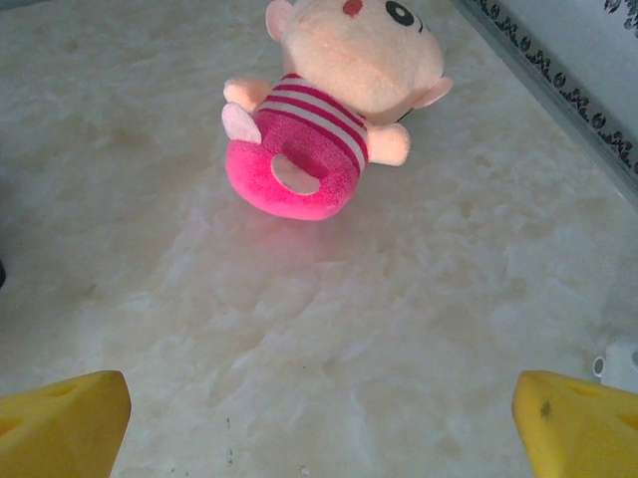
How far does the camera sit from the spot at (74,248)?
28 cm
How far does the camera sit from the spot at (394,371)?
24 cm
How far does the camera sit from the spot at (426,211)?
29 cm
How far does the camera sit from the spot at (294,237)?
28 cm
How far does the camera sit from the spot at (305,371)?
24 cm
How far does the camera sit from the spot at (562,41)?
38 cm
